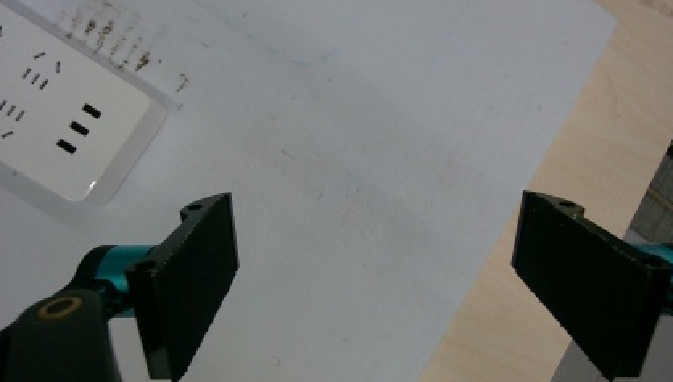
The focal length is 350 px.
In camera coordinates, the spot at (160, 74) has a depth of 26.4cm.
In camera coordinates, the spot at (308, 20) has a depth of 27.8cm.
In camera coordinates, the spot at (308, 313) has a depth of 26.7cm.
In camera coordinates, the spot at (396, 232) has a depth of 27.7cm.
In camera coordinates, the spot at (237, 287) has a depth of 26.3cm.
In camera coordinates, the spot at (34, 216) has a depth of 25.0cm.
